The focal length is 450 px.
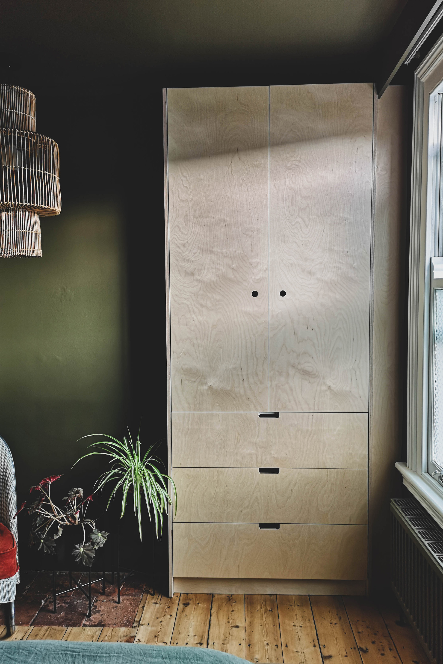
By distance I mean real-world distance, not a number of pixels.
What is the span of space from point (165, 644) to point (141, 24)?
2696 mm

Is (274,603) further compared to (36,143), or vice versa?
(274,603)

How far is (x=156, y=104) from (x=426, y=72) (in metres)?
1.34

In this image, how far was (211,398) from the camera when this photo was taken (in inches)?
88.0

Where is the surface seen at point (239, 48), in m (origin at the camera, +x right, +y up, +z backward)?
(0.08, 1.33, -2.12)

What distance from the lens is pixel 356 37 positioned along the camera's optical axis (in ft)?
6.71

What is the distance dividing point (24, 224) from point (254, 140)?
1114 millimetres

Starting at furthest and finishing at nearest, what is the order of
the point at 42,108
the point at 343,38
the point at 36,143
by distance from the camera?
the point at 42,108 > the point at 343,38 > the point at 36,143

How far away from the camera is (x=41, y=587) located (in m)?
2.42

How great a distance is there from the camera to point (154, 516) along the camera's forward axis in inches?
96.3

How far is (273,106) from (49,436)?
2.12m

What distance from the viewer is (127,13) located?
184 cm

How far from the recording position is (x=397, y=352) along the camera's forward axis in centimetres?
220

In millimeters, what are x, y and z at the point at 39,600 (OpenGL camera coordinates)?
(-927, -1367, -2299)

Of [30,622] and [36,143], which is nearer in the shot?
[36,143]

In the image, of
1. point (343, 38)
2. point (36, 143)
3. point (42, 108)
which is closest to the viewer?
point (36, 143)

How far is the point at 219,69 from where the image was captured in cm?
232

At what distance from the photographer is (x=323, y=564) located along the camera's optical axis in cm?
225

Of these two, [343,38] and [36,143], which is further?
[343,38]

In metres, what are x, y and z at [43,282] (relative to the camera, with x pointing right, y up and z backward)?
(-1.01, 0.28, -2.55)

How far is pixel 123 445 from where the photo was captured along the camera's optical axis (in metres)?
2.32

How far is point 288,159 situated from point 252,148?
0.18m

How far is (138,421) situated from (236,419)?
0.63 metres
